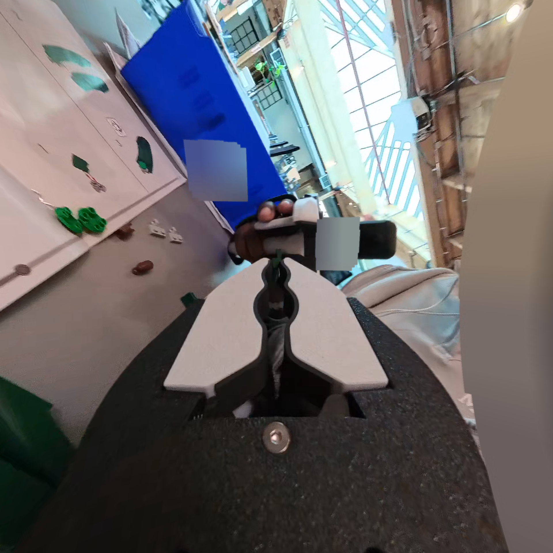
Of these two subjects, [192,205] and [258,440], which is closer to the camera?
[258,440]

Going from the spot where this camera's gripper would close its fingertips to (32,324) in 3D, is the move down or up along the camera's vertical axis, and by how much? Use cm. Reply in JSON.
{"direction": "down", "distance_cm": 2.9}

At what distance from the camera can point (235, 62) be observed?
15.823ft

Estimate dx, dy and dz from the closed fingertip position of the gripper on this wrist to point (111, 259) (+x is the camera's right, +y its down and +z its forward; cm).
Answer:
(-10.5, -0.2, 0.3)

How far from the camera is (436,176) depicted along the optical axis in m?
3.801

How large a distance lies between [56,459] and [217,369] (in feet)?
0.210

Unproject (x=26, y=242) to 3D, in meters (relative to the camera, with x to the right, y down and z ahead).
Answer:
(-0.110, -0.015, 0.102)

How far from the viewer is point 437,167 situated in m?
3.697

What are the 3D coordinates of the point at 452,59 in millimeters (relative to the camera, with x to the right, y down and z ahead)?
(2156, -2656, 2836)

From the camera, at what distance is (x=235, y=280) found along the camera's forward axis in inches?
4.20

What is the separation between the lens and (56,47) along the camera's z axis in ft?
0.612

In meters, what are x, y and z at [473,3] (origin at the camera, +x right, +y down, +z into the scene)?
(2.217, -3.081, 2.617)

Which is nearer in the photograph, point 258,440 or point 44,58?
point 258,440

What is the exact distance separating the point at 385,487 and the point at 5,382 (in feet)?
0.358

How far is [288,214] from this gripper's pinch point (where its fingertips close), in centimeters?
7.5

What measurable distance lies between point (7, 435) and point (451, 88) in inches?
185.56

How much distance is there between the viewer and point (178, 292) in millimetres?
193

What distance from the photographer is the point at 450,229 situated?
4.269 m

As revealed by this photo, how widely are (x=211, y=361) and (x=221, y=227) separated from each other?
0.311m

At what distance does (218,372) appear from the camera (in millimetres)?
67

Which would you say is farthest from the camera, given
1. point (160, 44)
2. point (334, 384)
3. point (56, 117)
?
point (160, 44)

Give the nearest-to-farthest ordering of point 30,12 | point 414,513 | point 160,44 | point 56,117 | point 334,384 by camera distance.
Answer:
point 414,513
point 334,384
point 56,117
point 30,12
point 160,44

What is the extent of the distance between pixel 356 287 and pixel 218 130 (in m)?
0.284

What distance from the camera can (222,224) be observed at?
357 mm

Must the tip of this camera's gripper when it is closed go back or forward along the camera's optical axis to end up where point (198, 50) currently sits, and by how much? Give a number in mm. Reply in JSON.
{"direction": "forward", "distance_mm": 95}

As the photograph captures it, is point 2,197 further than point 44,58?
No
